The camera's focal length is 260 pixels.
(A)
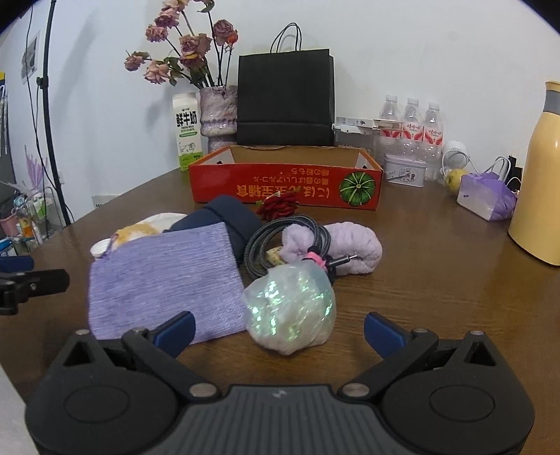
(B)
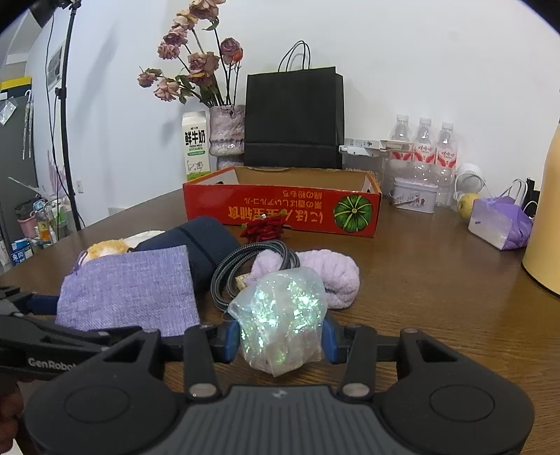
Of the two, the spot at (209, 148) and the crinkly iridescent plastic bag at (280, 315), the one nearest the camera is the crinkly iridescent plastic bag at (280, 315).
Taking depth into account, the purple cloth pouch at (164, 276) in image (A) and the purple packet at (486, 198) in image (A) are 555 millimeters apart.
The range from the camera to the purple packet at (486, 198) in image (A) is 389 millimeters.
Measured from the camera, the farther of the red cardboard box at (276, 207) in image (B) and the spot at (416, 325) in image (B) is the red cardboard box at (276, 207) in image (B).
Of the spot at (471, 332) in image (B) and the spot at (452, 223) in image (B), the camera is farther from the spot at (452, 223) in image (B).
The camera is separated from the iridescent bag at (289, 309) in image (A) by 155 millimeters.
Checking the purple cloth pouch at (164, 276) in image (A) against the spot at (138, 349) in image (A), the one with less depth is the spot at (138, 349) in image (A).
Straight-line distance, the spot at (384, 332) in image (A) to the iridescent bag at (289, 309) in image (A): 63 millimeters.
